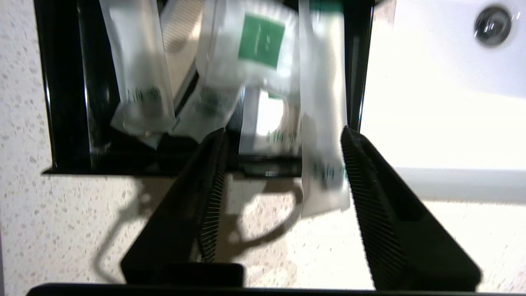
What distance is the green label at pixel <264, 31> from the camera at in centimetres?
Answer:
17 cm
